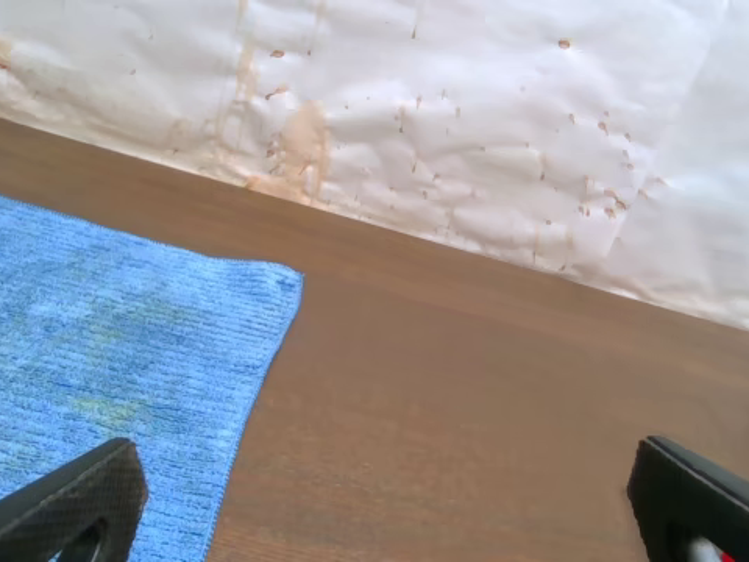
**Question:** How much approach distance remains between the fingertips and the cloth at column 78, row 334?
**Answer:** About 0.197 m

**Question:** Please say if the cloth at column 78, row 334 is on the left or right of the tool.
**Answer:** Left

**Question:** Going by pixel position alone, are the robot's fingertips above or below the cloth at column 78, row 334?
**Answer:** Below

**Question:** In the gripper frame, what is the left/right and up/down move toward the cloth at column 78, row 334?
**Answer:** 0.208 m left / 0.105 m down

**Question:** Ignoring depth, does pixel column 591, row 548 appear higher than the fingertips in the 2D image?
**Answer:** No

